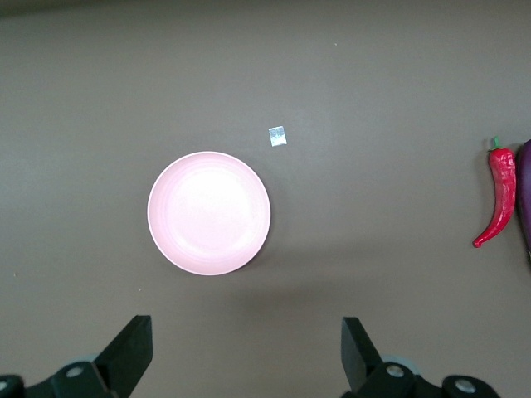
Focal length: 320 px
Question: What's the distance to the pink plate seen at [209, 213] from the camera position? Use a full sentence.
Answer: The distance between the lens and the pink plate seen at [209, 213] is 52.7 centimeters.

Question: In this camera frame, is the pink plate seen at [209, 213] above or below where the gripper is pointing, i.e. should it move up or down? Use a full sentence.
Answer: To point straight at the pink plate seen at [209, 213], the robot's hand shifts in its camera picture up.

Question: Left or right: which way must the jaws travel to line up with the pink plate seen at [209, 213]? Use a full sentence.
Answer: Relative to the gripper, the pink plate seen at [209, 213] is on the left.

